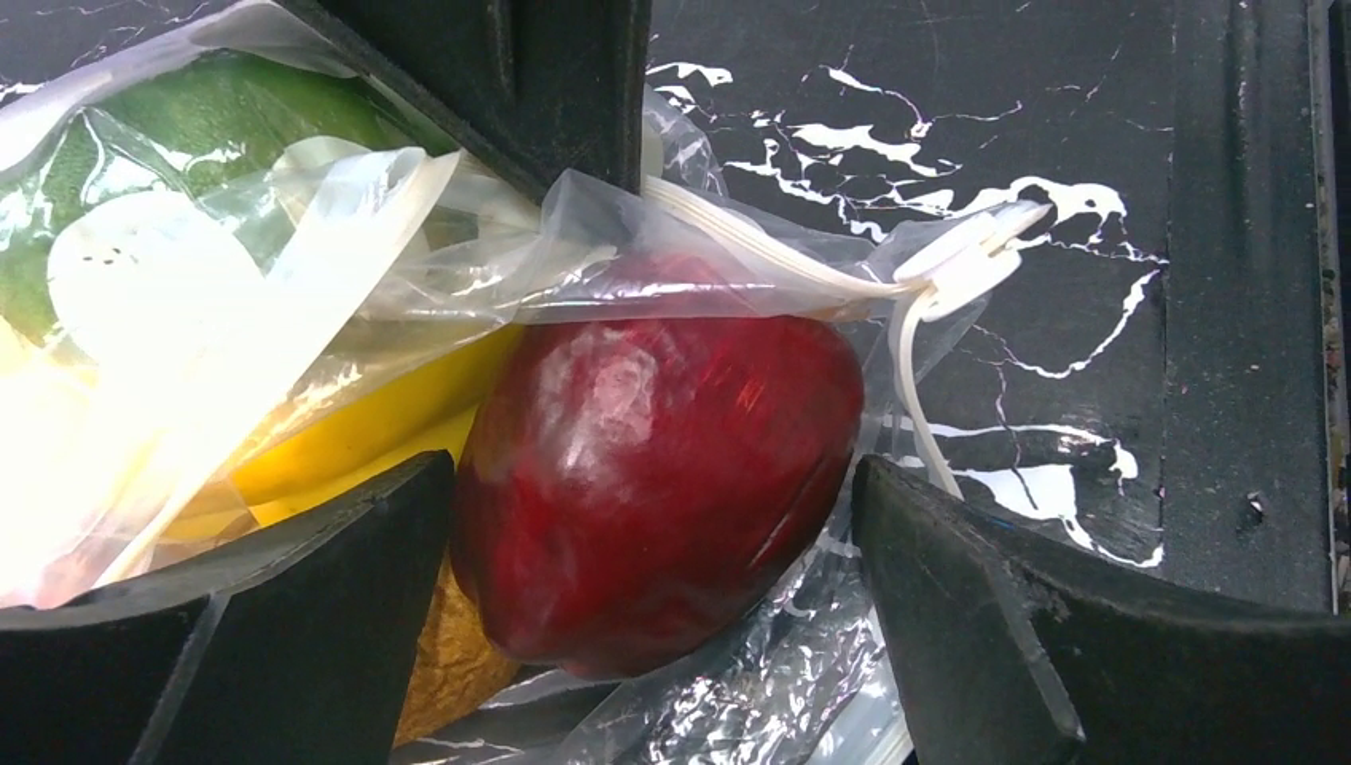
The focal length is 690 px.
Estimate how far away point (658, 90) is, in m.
0.24
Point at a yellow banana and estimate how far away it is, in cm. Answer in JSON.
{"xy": [365, 431], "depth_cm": 12.8}
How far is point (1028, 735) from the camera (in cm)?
8.1
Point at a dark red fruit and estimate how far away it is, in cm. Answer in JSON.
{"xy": [652, 478], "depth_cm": 10.9}
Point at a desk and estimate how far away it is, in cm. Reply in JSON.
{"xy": [1116, 96], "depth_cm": 19.1}
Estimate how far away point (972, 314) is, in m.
0.17
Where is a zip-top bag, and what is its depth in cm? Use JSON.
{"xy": [287, 223], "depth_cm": 10.5}
